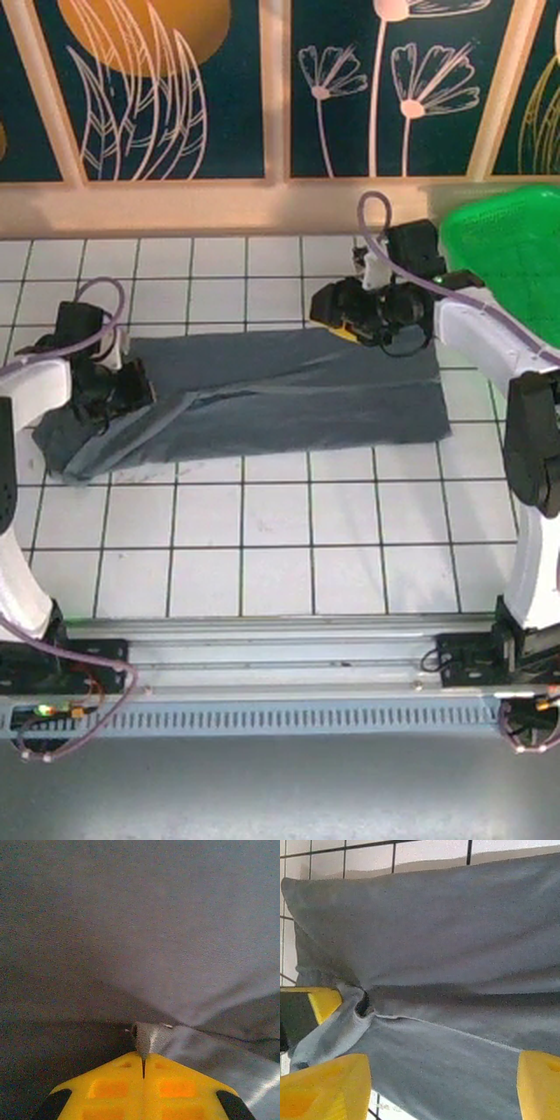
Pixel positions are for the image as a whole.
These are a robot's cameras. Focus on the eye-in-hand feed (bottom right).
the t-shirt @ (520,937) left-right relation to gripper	Right
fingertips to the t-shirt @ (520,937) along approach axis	13.7 cm
